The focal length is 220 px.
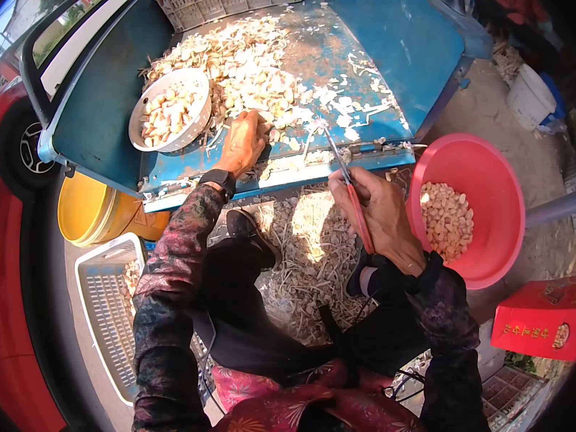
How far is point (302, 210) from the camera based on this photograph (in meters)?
0.736

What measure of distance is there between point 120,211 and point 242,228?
384 millimetres

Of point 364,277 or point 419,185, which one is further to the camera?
point 364,277

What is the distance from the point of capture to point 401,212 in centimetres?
23.3

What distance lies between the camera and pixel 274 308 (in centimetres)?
68.7

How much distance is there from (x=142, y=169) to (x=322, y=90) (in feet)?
1.445

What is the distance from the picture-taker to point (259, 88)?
412 millimetres

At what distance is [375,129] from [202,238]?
1.188 ft

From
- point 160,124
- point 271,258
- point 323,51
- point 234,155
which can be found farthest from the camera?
point 271,258

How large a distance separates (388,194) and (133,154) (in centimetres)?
50.2

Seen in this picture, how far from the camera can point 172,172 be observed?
0.412m

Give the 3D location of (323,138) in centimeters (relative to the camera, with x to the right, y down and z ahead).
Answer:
(6.7, -14.1, 38.9)

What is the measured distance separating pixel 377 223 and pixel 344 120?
0.251m

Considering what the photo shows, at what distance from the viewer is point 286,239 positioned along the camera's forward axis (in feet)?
2.358

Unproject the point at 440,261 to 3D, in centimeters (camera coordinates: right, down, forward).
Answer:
(18.8, 5.7, 22.2)

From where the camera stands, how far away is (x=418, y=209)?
407mm

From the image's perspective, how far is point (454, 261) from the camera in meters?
0.558

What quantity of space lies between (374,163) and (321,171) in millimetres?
106

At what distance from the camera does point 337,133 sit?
1.279ft

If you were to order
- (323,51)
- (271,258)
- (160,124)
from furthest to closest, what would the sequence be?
(271,258) → (323,51) → (160,124)

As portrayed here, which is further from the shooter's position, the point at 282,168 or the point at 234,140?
the point at 282,168

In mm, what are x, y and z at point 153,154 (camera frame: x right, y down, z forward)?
(-308, -139, 427)
